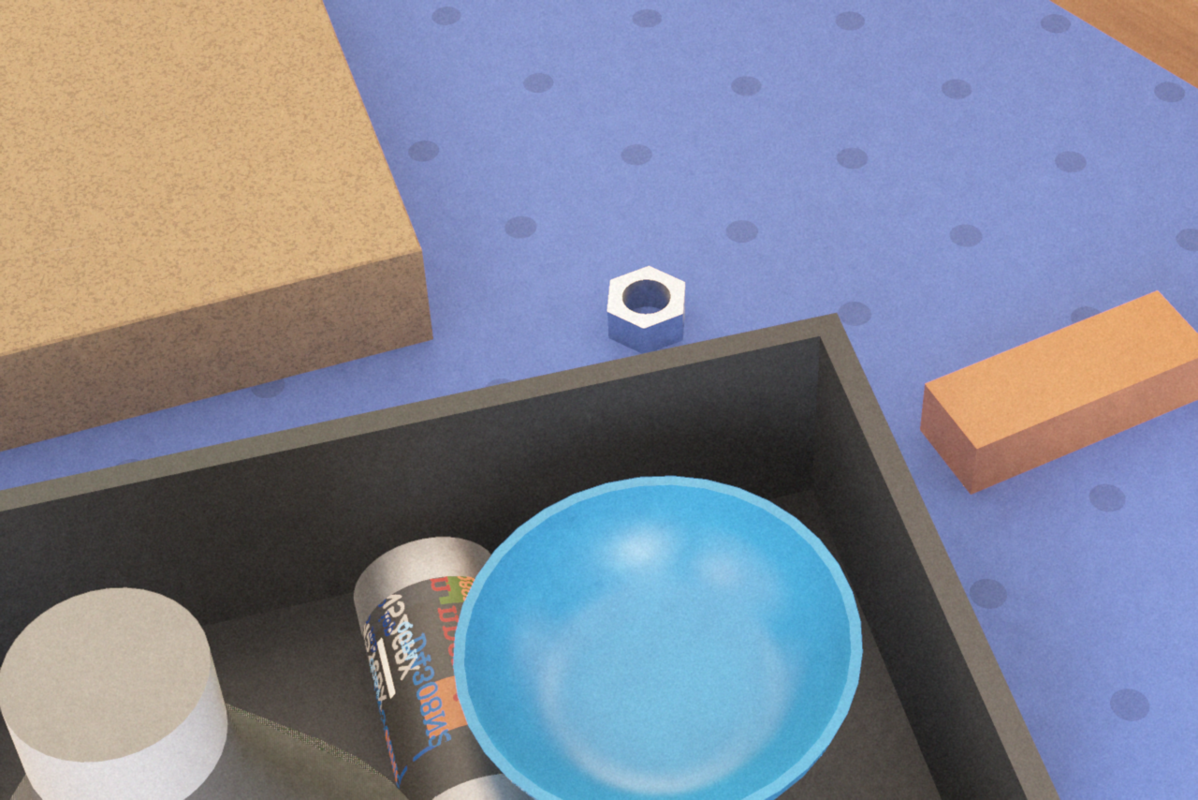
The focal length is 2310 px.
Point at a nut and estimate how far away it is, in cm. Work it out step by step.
Location: (645, 295)
Endpoints: (607, 310), (684, 310)
Apparent size = 684 − 607 = 77 px
Physical size ≈ 2.6 cm
Distance from the camera = focal length × physical size / apparent size = 2310 × 2.6 / 77 = 78.0 cm
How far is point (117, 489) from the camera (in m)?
0.661
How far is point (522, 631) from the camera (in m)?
0.653
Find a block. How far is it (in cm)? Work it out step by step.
Location: (1061, 392)
Endpoints: (1041, 338), (1084, 446)
Apparent size = √((1084 − 1041)² + (446 − 338)²) = 116 px
Physical size ≈ 3.8 cm
Distance from the camera = focal length × physical size / apparent size = 2310 × 3.8 / 116 = 75.7 cm
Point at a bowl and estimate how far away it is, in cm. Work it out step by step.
Location: (658, 646)
Endpoints: (455, 637), (860, 637)
Apparent size = 860 − 455 = 405 px
Physical size ≈ 11.0 cm
Distance from the camera = focal length × physical size / apparent size = 2310 × 11.0 / 405 = 62.7 cm
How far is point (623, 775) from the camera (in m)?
0.634
